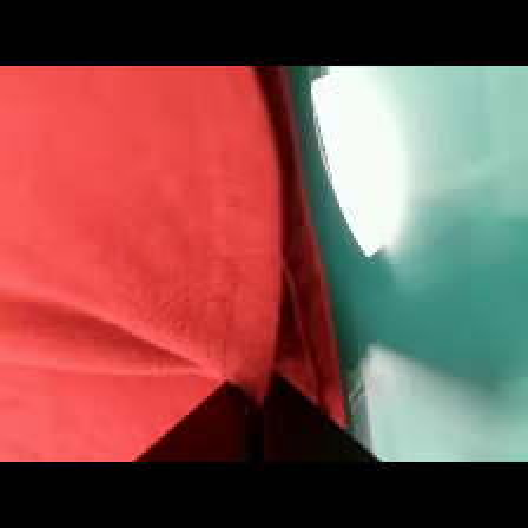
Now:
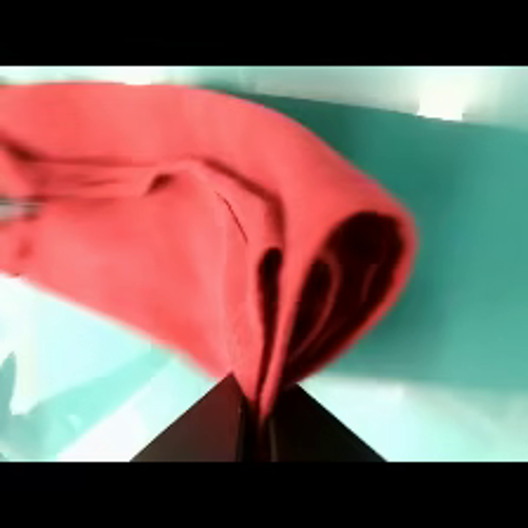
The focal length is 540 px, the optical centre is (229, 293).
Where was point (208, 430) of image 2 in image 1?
on the gripper
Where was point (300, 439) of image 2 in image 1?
on the gripper
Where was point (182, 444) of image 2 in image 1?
on the gripper
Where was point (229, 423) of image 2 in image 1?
on the gripper
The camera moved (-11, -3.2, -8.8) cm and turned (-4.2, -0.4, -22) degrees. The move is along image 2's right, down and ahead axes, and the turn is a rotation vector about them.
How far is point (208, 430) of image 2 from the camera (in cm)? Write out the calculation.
Match in image 1: it moves with the camera, so can't triangulate
Depth by eye ≈ 11.9 cm
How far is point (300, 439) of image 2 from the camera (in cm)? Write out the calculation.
Match in image 1: it moves with the camera, so can't triangulate
Depth by eye ≈ 11.5 cm
